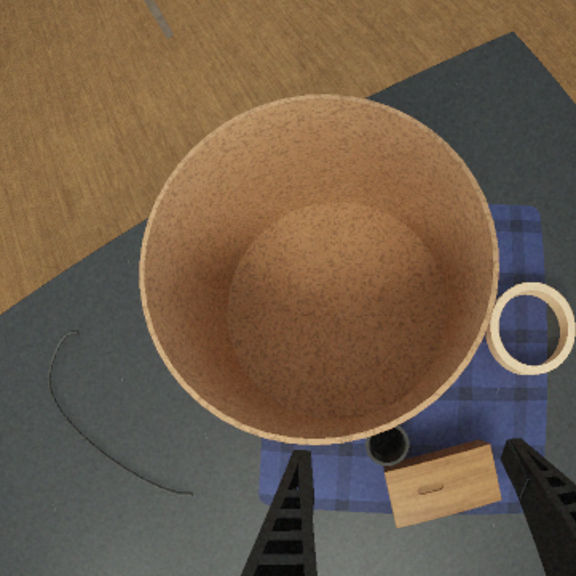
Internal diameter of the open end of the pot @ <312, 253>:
0.233 metres
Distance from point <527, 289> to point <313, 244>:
0.228 metres
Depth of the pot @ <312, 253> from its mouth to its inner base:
0.200 metres
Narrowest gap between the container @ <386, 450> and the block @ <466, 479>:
0.006 metres
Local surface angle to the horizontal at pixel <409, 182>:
90 degrees
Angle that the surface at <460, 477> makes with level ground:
0 degrees
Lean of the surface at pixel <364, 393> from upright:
90 degrees
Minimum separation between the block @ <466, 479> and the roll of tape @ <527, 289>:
0.076 metres
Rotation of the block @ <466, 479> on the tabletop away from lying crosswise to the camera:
13 degrees
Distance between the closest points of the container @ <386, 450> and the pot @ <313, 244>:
0.005 metres
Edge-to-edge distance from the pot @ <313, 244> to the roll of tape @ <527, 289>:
0.038 metres
